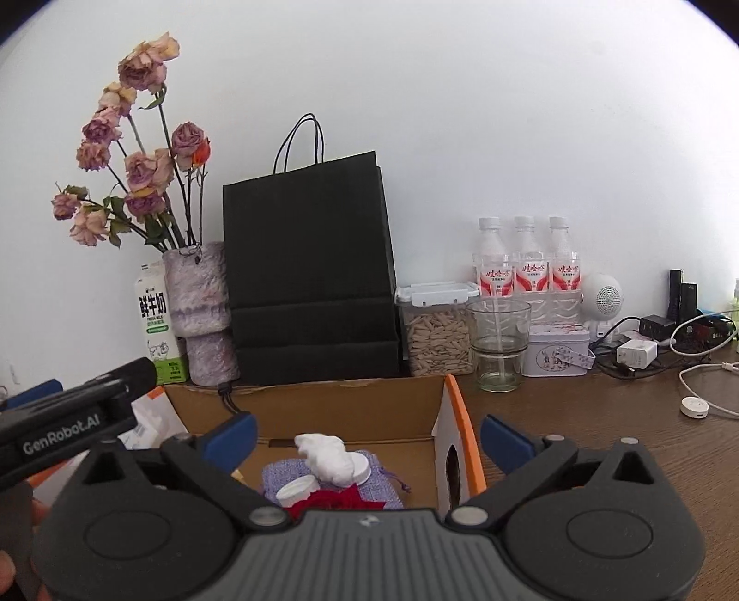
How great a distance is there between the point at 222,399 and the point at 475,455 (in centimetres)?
24.7

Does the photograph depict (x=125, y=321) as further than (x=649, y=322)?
Yes

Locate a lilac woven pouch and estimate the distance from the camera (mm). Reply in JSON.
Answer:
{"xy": [376, 486], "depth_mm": 216}

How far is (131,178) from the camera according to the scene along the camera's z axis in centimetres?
36.4

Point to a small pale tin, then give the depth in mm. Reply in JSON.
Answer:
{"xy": [557, 353], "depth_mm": 423}

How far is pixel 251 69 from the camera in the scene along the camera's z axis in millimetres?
494

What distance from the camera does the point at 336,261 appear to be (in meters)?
0.46

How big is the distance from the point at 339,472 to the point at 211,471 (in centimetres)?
15.1

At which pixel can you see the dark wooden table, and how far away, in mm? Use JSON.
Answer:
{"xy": [600, 416], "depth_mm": 311}

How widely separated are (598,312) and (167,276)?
2.336ft

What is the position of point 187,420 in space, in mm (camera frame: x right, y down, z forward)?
(-214, 101, 354)

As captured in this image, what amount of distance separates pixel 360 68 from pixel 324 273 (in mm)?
391

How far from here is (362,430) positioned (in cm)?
33.3

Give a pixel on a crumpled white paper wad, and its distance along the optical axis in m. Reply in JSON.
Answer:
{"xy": [323, 455], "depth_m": 0.210}

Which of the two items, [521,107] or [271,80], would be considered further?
[271,80]

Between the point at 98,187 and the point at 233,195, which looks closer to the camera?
the point at 233,195

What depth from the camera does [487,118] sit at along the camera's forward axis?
474mm

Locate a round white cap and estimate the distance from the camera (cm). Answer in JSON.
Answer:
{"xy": [358, 467], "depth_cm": 22.1}

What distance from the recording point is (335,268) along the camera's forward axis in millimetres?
463

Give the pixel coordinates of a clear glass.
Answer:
[499,342]

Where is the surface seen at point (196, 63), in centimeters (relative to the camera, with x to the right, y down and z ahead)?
(-37.7, -58.5, 49.6)

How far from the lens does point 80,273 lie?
2.160 feet

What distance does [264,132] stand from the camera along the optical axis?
52.7 centimetres
